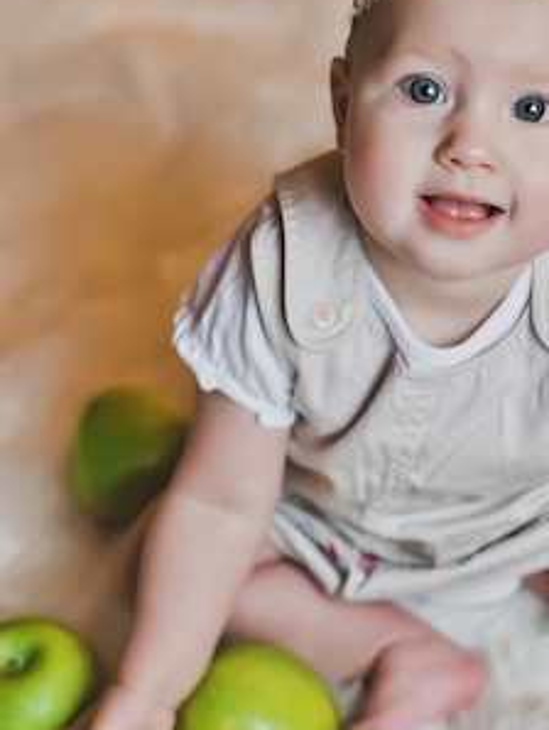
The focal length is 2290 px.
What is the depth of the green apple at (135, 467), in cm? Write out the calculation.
Edge pixels: (155, 394), (91, 521)
Physical size ≈ 9.4 cm
Apparent size = √((155 − 91)² + (521 − 394)²) = 142 px
Distance = focal length × physical size / apparent size = 2290 × 9.4 / 142 = 151.6 cm
